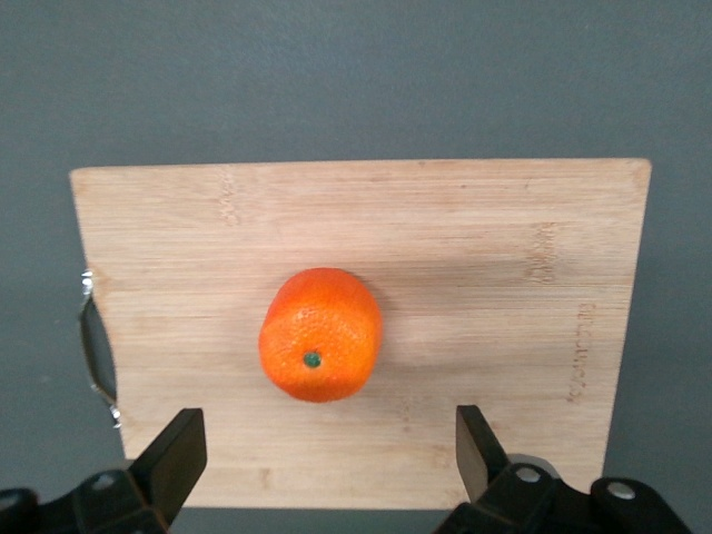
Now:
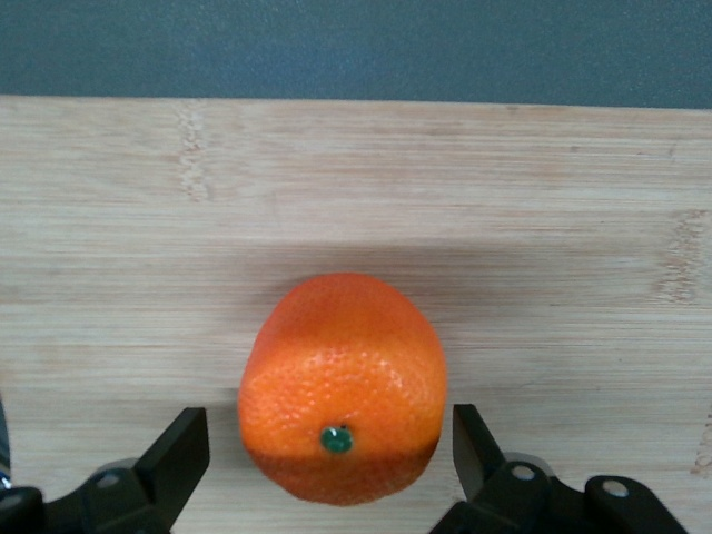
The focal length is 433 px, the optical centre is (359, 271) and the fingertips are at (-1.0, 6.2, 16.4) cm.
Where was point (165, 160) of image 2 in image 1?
[211, 202]
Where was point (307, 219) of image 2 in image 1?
[298, 235]
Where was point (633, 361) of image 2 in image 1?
[518, 322]
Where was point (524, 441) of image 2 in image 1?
[449, 378]
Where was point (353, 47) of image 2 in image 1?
[324, 126]
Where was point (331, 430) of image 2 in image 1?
[309, 354]
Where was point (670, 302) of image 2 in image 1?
[538, 282]
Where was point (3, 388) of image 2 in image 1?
[114, 345]
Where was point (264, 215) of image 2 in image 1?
[271, 233]
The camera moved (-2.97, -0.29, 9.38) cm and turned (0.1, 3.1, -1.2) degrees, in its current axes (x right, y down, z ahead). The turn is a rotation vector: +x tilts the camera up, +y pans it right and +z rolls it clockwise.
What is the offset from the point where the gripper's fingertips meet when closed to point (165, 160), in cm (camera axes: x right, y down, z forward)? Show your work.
Match in image 1: (211, 202)
Lens distortion: small
With the camera's turn undone = (211, 202) rotated by (-0.1, -3.1, 1.2) degrees = (186, 198)
Shift in y = 198 - 160 = 38 px
Pixels from centre = 198 - 271 = -73 px
Depth = (focal length * move down - pixels from centre * move ahead) / shift = (433 * (-0.29) - (-73) * 9.38) / 38 = (-125.57 - (-684.74)) / 38 = 559.17 / 38 = 14.7 cm
Right of the camera = (x - centre x) * depth / focal length = (165 - 359) * 14.7 / 433 = -6.6 cm
Down from the camera = (y - centre y) * depth / focal length = (160 - 271) * 14.7 / 433 = -3.8 cm
From the fingertips = (right, down, depth) - fingertips = (-6.6, -3.8, 14.7) - (-1.0, 6.2, 16.4) = (-5.6, -10.0, -1.7) cm
Between the fingers? no
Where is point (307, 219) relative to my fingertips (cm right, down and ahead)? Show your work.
Match in image 1: (298, 235)
Lens distortion: small
With the camera's turn undone = (298, 235) rotated by (-0.1, -3.1, 1.2) degrees = (275, 234)
Shift in x = 275 - 307 = -32 px
Pixels from centre = 275 - 359 = -84 px
Depth = (focal length * move right - pixels from centre * move ahead) / shift = (433 * (-2.97) - (-84) * 9.38) / (-32) = (-1286.01 - (-787.92)) / (-32) = -498.09 / (-32) = 15.6 cm
Right of the camera = (x - centre x) * depth / focal length = (307 - 359) * 15.6 / 433 = -1.9 cm
Down from the camera = (y - centre y) * depth / focal length = (219 - 271) * 15.6 / 433 = -1.9 cm
From the fingertips = (right, down, depth) - fingertips = (-1.9, -1.9, 15.6) - (-1.0, 6.2, 16.4) = (-0.9, -8.1, -0.8) cm
Between the fingers? no
